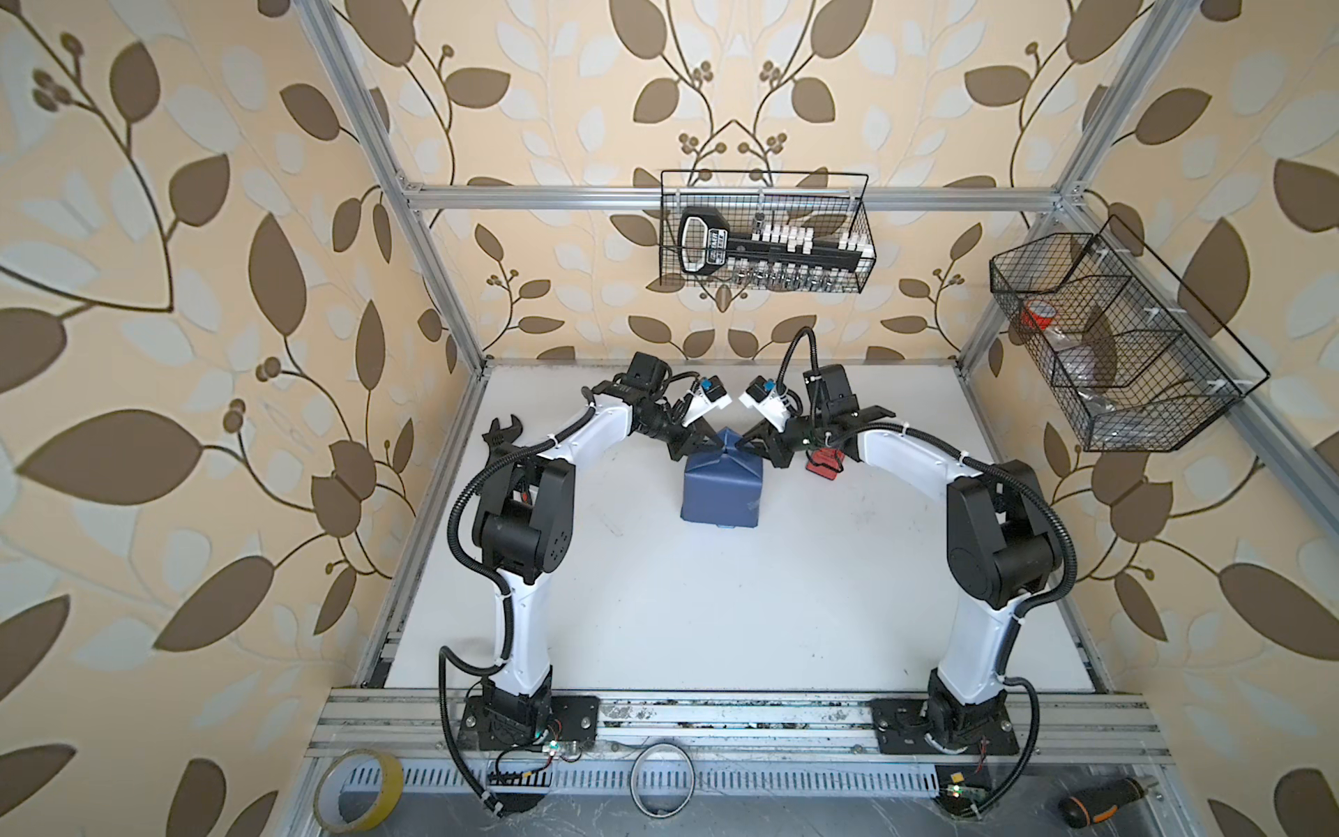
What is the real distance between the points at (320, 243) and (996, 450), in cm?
131.4
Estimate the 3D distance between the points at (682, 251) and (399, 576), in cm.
78.5
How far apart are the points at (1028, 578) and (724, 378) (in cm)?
48.1
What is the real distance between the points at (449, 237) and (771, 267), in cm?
63.6
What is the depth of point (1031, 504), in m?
0.528
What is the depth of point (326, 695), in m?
0.783
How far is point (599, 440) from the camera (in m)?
0.644
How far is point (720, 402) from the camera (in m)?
0.835
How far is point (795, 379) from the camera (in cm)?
80.5
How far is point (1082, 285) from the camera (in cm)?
85.6
